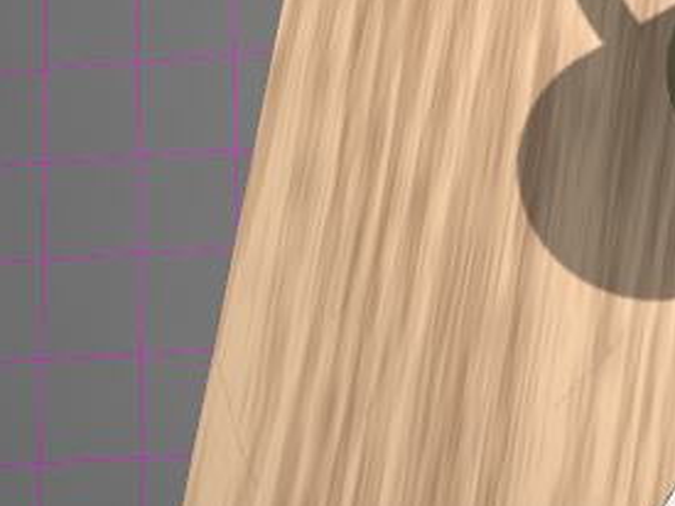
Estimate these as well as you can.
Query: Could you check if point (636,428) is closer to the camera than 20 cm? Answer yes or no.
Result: No.
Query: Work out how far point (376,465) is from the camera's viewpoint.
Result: That's 31.6 cm.
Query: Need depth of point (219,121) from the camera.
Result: The camera is 34.0 cm from point (219,121).
